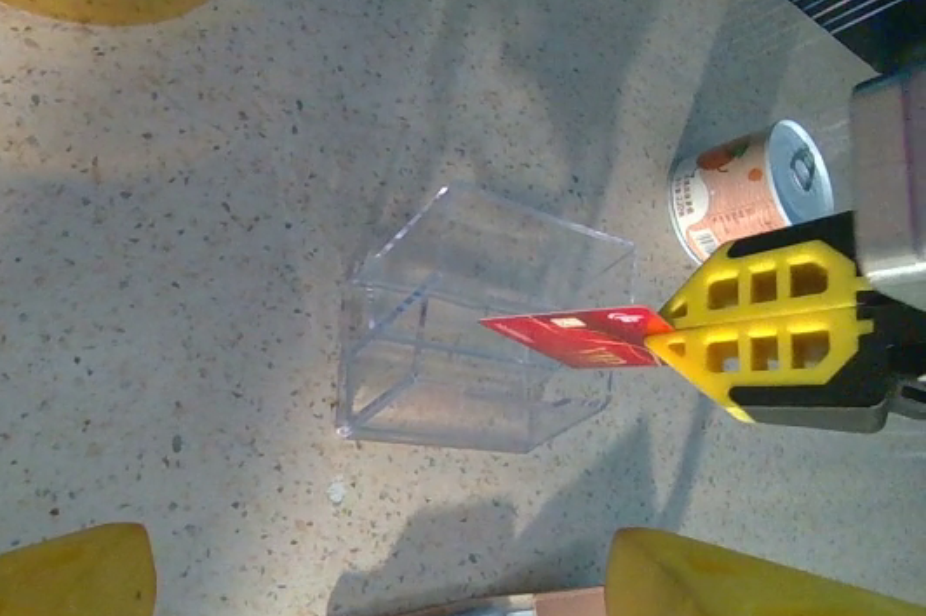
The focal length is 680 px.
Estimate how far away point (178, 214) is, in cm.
23.7
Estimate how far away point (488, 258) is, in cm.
32.0
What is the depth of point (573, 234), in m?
0.359
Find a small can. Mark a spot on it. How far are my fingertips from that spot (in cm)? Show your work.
Where the fingertips would meet: pixel (378, 562), depth: about 9.3 cm
Small can: pixel (735, 194), depth: about 38.6 cm
Forward = object depth - fingertip depth = 38.6 - 9.3 = 29.3 cm
Right of the fingertips: about 20.9 cm
Down from the fingertips: about -10.3 cm
Total distance = sqrt(forward^2 + right^2 + down^2) = sqrt(29.3^2 + 20.9^2 + (-10.3)^2) = 37.4 cm
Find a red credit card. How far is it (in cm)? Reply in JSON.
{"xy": [575, 333], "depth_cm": 21.5}
